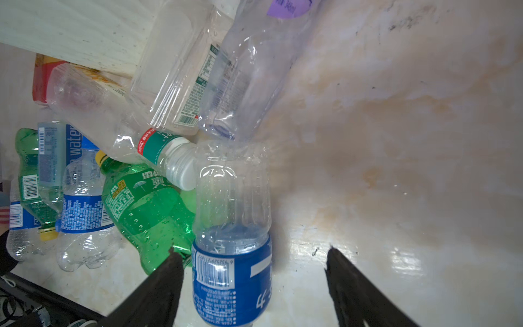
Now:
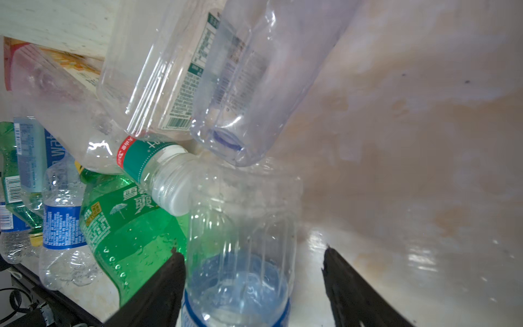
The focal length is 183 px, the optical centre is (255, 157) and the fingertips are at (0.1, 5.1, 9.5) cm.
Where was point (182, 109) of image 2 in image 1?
[190, 109]
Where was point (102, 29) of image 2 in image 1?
[130, 53]
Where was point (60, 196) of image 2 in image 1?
[80, 186]
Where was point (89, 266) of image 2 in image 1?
[100, 250]
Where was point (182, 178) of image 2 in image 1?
[188, 159]
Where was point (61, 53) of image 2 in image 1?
[88, 69]
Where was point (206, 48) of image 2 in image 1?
[208, 67]
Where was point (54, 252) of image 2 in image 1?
[72, 236]
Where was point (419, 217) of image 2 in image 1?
[354, 177]
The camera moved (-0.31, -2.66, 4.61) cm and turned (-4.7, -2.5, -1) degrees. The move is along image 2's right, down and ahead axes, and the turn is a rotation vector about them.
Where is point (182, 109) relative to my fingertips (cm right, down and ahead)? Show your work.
Same point in image 1: (190, 109)
Lens distortion: small, but non-square pixels can throw off triangulation
Depth: about 12.5 cm
Right of the camera: about -4.9 cm
Down from the camera: about -3.0 cm
Offset = (right, down, depth) - fingertips = (-4.9, -3.0, 12.5) - (0.1, 5.1, 9.5) = (-5.0, -8.1, 3.0) cm
Between the fingers? no
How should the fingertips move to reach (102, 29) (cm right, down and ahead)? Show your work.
Same point in image 1: (130, 53)
Lens distortion: small
Without the rotation = (130, 53) rotated by (4.7, 2.5, 1) degrees = (137, 33)
Shift in x = 137 - 102 = 35 px
Pixels from centre = 137 - 255 = -118 px
Depth = (focal length * move right - pixels from centre * move ahead) / shift = (183 * (-0.31) - (-118) * 4.61) / 35 = (-56.73 - (-543.98)) / 35 = 487.25 / 35 = 13.9 cm
Right of the camera: about -11.7 cm
Down from the camera: about -9.0 cm
Offset = (right, down, depth) - fingertips = (-11.7, -9.0, 13.9) - (0.1, 5.1, 9.5) = (-11.8, -14.1, 4.4) cm
Between the fingers? no
